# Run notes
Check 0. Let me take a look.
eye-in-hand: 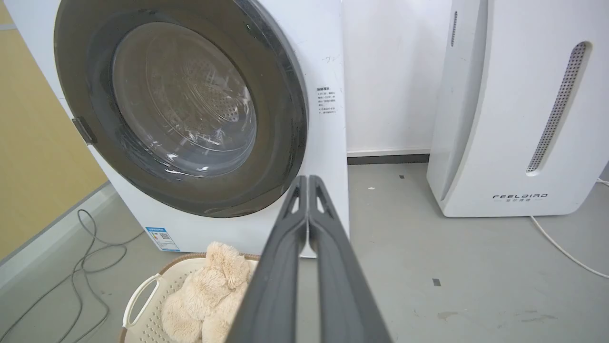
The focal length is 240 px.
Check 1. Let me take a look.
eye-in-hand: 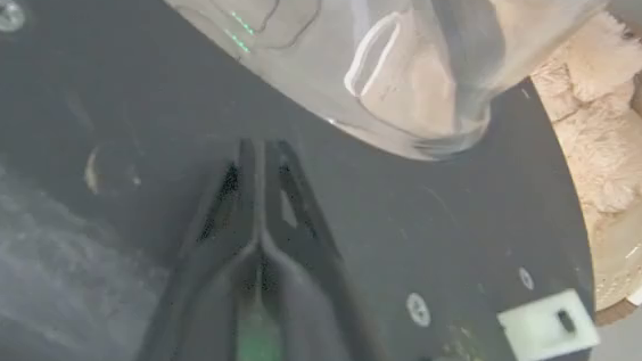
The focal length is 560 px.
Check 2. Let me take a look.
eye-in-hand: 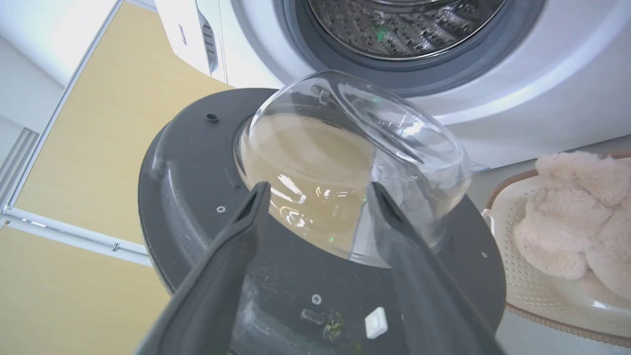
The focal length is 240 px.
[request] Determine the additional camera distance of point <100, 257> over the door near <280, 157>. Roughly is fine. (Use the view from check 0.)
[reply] 380 mm
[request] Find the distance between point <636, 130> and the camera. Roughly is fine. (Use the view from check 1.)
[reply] 487 mm
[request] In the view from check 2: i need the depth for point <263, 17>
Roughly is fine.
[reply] 379 mm
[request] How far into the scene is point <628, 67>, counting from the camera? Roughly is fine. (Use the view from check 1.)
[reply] 446 mm
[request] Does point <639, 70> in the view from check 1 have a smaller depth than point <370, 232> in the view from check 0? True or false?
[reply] true
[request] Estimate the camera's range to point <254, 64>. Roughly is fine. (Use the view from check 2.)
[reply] 471 mm
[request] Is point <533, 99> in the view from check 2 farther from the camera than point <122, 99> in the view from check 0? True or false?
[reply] false
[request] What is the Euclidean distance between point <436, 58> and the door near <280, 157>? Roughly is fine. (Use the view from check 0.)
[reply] 682 mm
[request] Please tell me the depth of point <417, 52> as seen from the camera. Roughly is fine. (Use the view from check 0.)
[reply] 760 mm
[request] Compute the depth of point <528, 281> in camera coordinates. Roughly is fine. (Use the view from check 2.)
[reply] 398 mm
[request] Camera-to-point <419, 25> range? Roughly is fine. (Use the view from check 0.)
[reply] 716 mm
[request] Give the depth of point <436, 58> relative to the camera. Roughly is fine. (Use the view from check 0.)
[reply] 761 mm
